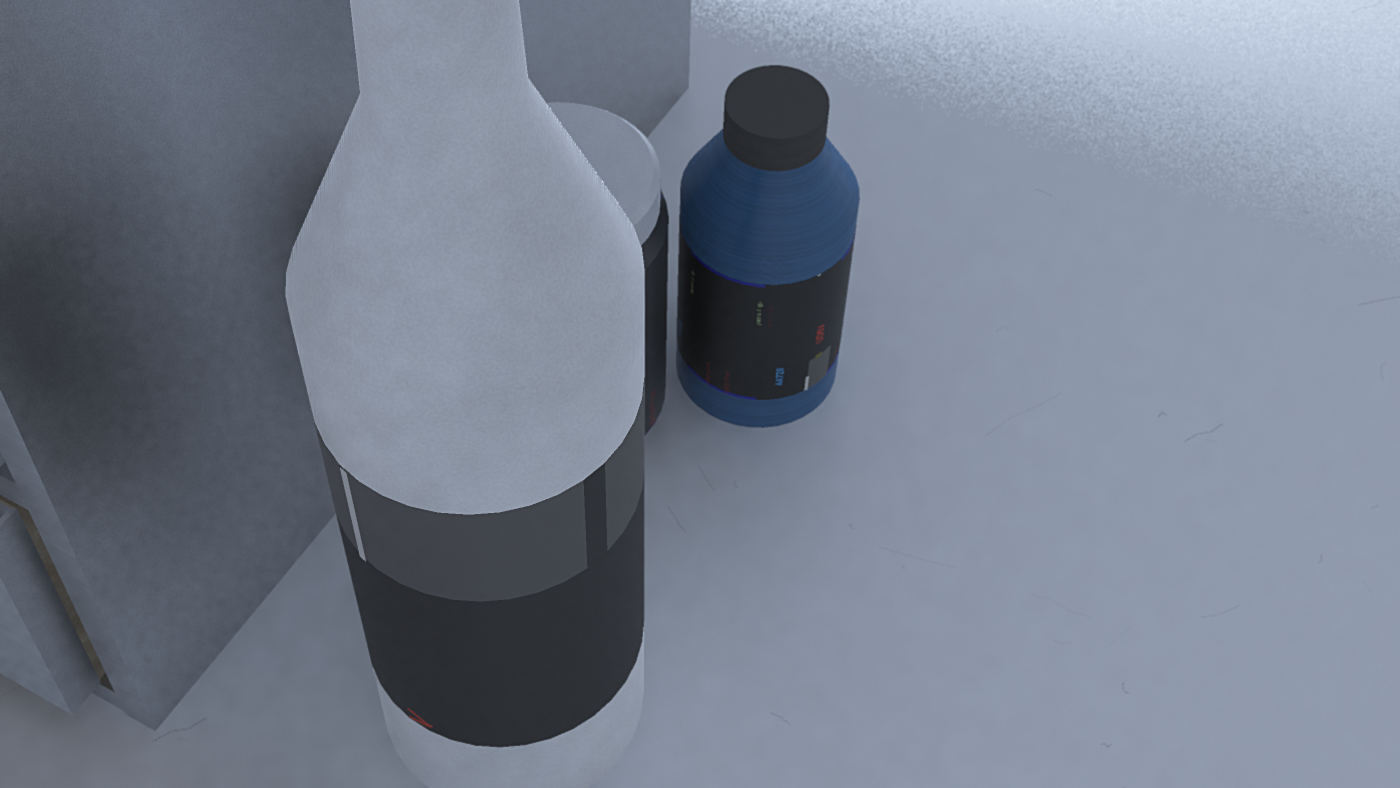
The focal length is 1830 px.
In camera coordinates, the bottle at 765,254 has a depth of fifty-three centimetres.
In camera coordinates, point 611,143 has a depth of fifty-three centimetres.
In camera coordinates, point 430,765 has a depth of fifty centimetres.
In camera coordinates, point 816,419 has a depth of sixty centimetres.
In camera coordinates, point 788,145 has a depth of fifty-one centimetres.
